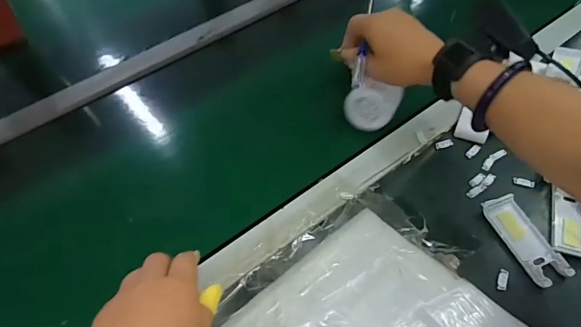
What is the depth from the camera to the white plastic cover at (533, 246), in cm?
44.2
